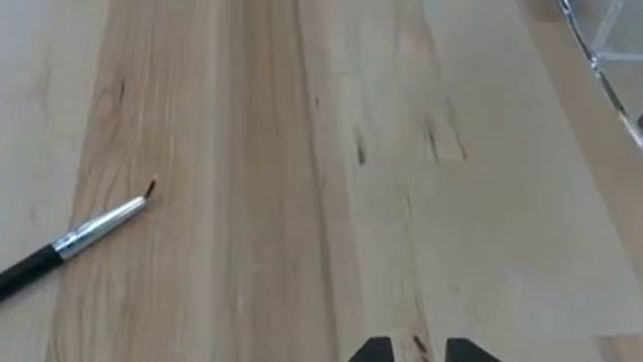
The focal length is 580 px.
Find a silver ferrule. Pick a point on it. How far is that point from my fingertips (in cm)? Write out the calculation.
Where the fingertips would meet: pixel (418, 360), depth ≈ 10.9 cm
Silver ferrule: pixel (98, 228), depth ≈ 17.3 cm
Forward = object depth - fingertip depth = 17.3 - 10.9 = 6.4 cm
Right of the fingertips ≈ -9.0 cm
Down from the fingertips ≈ -2.9 cm
Straight-line distance = sqrt(forward^2 + right^2 + down^2) = sqrt(6.4^2 + (-9.0)^2 + (-2.9)^2) = 11.4 cm
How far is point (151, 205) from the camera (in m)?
0.181
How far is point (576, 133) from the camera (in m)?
0.215
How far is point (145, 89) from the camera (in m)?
0.209
